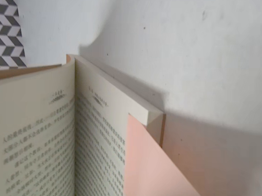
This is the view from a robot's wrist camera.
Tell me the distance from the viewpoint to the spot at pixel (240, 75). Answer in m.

~0.075m

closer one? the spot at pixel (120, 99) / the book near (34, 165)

the spot at pixel (120, 99)

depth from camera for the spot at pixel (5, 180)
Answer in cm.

~13.4cm

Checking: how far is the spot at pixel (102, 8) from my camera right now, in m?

~0.164m

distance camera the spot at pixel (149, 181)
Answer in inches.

~4.4in

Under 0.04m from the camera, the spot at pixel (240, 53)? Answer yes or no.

no

